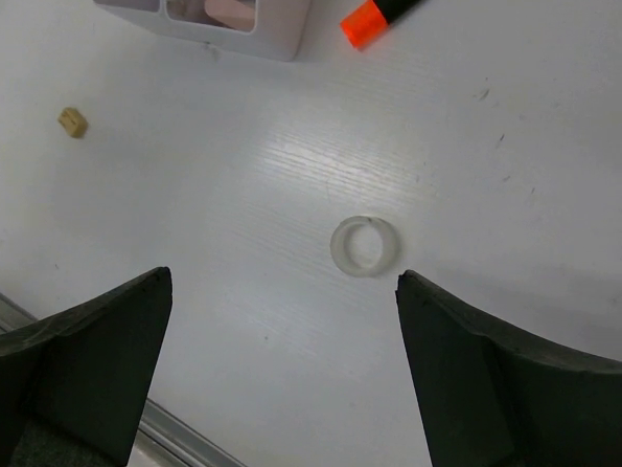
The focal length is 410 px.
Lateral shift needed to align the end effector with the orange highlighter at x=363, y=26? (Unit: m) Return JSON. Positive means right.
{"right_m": 0.056}
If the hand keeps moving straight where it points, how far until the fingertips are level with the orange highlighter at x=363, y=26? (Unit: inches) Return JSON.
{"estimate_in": 10.0}
